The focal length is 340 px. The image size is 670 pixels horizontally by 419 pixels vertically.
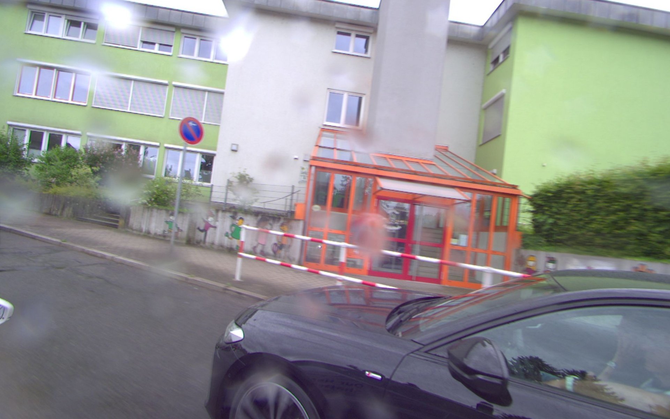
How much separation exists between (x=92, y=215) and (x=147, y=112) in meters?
7.02

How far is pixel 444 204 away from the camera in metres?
9.77

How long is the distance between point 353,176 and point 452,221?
3.06m

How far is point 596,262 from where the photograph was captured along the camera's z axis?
6924 millimetres

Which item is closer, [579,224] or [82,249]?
[82,249]

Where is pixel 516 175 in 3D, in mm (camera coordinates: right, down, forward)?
(7139, -1655, 13640)

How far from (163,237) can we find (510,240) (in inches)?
417

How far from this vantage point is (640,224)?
6757mm

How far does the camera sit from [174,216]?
1090 centimetres

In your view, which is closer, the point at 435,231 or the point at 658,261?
the point at 658,261

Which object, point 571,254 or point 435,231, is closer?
point 571,254

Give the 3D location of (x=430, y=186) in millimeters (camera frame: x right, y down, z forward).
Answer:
(2662, -882, 9727)

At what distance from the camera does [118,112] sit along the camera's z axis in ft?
59.5

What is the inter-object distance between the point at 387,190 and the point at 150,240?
7.40 m

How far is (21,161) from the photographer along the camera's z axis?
53.3ft

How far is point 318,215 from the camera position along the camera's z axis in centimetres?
956

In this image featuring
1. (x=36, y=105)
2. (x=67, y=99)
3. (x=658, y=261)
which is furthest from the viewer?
(x=67, y=99)

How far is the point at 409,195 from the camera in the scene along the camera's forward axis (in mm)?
9690

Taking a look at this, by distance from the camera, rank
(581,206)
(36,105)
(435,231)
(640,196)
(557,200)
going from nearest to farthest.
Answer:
(640,196)
(581,206)
(557,200)
(435,231)
(36,105)

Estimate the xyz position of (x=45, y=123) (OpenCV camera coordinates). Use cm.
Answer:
(-1515, -480, 1792)

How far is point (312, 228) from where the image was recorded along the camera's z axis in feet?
31.3

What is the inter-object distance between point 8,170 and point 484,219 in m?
21.1

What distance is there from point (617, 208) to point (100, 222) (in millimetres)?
15687
